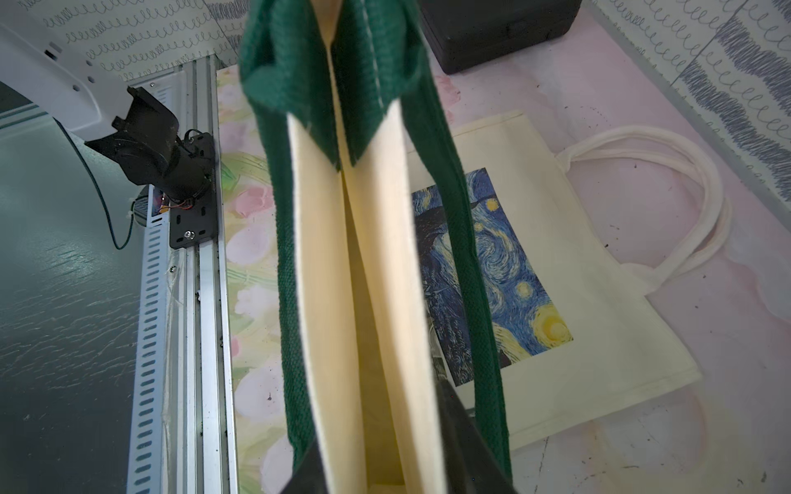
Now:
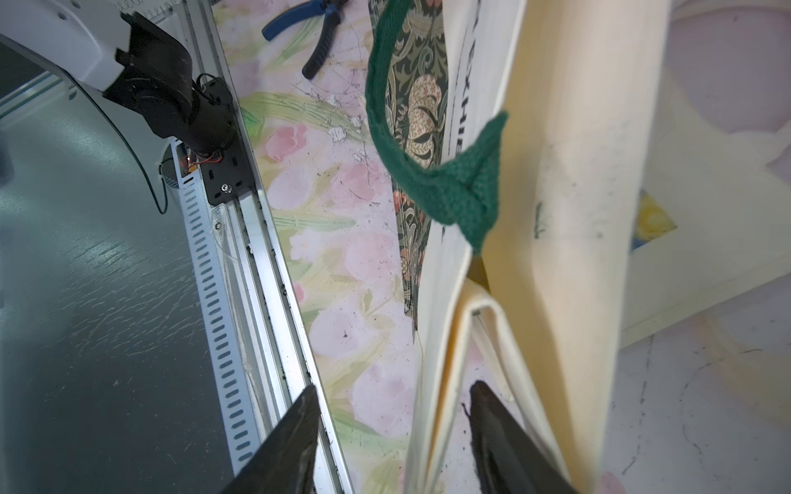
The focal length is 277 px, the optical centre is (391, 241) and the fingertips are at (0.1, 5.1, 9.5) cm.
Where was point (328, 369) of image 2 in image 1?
[245, 431]
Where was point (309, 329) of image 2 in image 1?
[236, 387]
